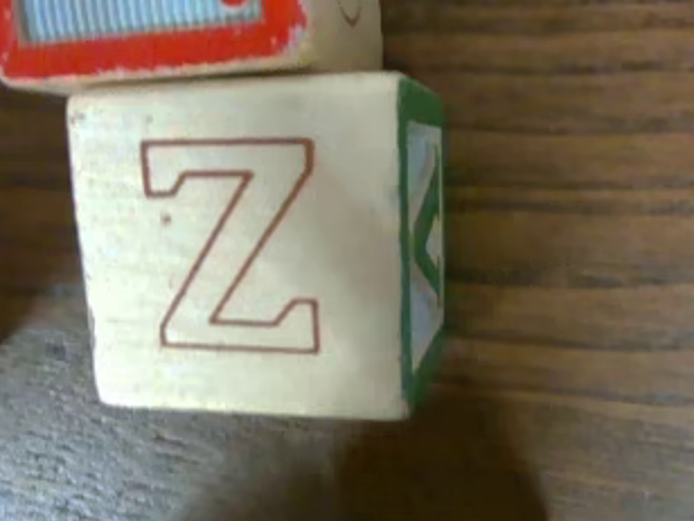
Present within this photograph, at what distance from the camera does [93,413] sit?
4.23 inches

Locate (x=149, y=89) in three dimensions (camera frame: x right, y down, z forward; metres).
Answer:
(-0.017, -0.015, 0.064)

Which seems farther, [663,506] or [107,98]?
[663,506]

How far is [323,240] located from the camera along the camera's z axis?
0.063 meters

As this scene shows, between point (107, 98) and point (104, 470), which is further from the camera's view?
point (104, 470)

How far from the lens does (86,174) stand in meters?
0.067

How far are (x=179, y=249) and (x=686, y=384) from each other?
6.2cm

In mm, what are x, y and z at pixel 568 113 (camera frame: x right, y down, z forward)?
(26, -17, 85)

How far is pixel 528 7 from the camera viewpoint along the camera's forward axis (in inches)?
3.34

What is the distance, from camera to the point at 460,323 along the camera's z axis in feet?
0.301

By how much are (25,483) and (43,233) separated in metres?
0.039

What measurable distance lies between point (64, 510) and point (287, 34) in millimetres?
84

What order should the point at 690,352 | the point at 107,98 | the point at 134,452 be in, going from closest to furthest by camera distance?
the point at 107,98 < the point at 690,352 < the point at 134,452

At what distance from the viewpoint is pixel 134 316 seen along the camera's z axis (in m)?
0.068

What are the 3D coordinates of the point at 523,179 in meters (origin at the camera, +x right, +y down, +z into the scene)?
(0.021, -0.010, 0.088)

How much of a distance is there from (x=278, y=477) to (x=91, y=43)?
62 millimetres

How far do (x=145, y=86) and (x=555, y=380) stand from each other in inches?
2.31

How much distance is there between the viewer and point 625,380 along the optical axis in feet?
0.289

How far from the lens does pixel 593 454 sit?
0.090 meters

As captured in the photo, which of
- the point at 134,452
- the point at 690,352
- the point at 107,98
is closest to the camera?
the point at 107,98

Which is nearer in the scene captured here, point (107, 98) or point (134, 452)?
point (107, 98)

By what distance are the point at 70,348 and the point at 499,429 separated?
61mm

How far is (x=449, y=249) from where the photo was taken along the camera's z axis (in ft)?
0.298
